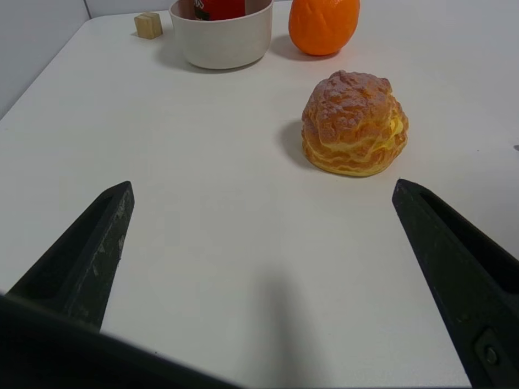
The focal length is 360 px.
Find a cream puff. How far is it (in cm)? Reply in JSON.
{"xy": [355, 124], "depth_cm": 22.3}
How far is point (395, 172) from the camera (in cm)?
25.1
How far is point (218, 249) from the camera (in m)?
0.218
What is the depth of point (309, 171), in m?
0.260
